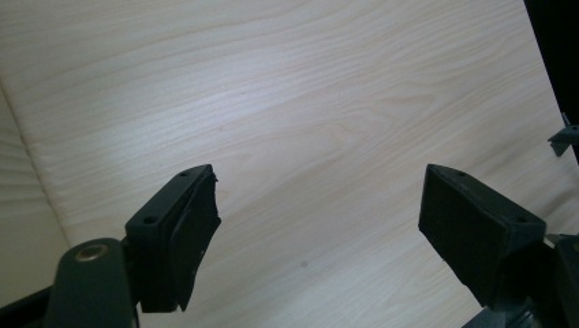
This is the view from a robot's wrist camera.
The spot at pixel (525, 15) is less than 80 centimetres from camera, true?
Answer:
Yep.
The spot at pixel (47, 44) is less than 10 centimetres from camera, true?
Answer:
Nope.
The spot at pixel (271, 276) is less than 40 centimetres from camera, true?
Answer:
Yep.
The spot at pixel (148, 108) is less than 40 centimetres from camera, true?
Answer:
Yep.
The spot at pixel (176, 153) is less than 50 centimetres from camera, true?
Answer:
Yep.
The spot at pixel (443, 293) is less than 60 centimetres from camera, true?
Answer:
Yep.
